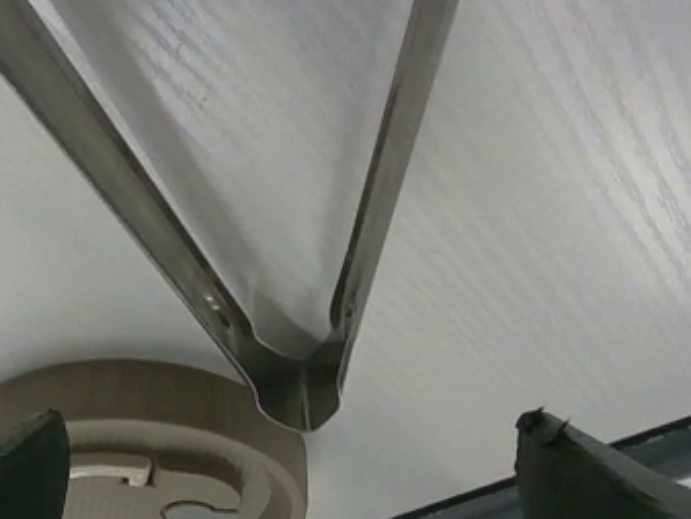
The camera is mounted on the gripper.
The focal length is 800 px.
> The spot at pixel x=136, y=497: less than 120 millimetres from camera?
No.
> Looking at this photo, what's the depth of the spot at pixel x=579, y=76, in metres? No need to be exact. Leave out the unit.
0.17
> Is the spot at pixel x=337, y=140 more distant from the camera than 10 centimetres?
Yes.
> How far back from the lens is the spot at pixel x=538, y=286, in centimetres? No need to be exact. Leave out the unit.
22
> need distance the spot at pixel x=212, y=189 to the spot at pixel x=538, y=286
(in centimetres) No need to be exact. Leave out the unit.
9
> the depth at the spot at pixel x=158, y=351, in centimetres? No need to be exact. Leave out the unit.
22
